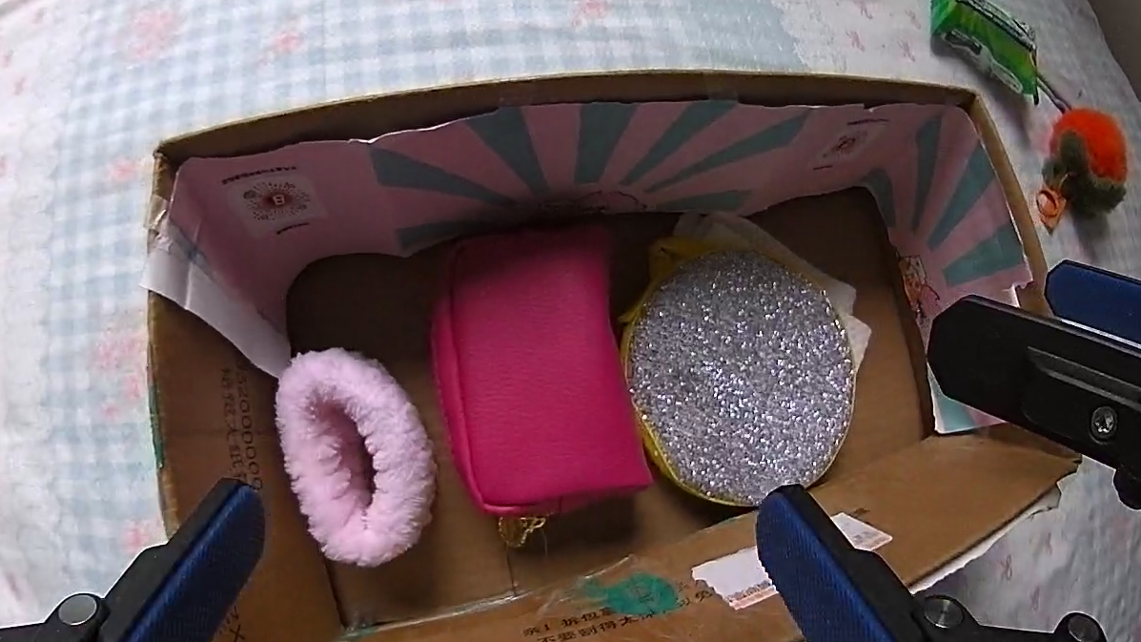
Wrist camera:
- How big is the pink scrunchie at x=356, y=448 along its longest side?
- Approximately 7.2 cm.
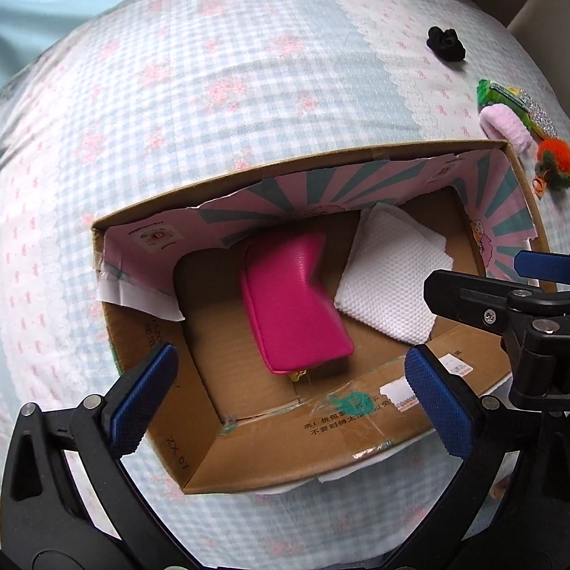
- How big is the magenta leather pouch at x=296, y=323 along its longest side?
- Approximately 10.0 cm.
